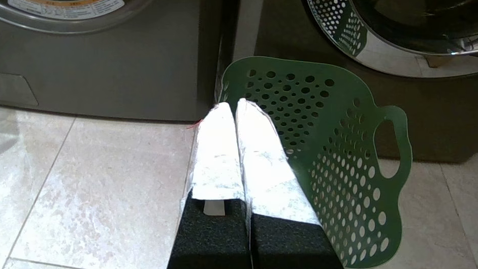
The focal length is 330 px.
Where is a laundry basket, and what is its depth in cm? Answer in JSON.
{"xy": [315, 97], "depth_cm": 69.7}
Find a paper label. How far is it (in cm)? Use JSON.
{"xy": [85, 8], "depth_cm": 64.5}
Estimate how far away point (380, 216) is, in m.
0.520
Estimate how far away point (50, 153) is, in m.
0.860
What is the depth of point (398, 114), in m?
0.511
